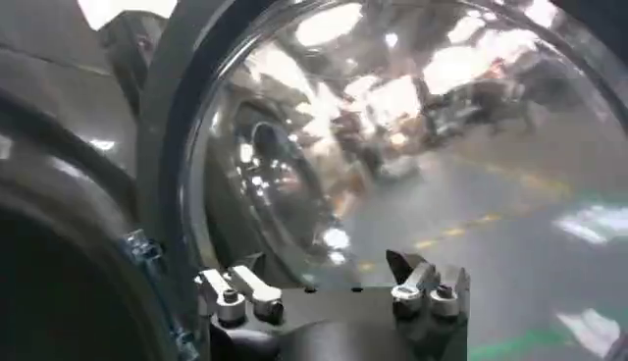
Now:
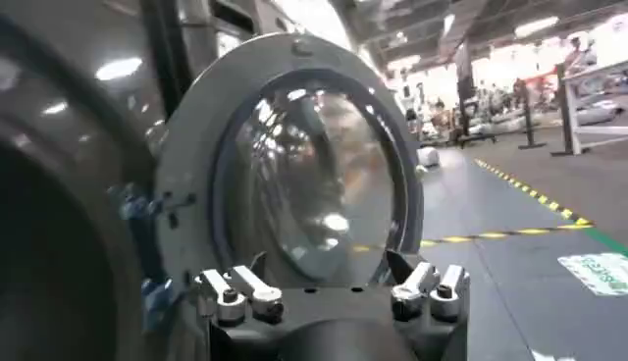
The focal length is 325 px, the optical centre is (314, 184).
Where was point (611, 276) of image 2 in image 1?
[604, 226]
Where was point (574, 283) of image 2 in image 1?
[574, 241]
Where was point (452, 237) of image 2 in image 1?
[450, 232]
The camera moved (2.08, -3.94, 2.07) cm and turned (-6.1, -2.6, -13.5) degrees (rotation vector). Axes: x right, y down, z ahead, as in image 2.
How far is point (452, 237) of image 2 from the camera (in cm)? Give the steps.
Same point in image 1: (450, 232)
Lens distortion: small
Corrected for the turn = (450, 232) rotated by (6.1, 2.6, 13.5) degrees = (454, 230)
Disparity in y = 230 - 237 = -7 px, too small to triangulate
Depth by eye ≈ 182.2 cm
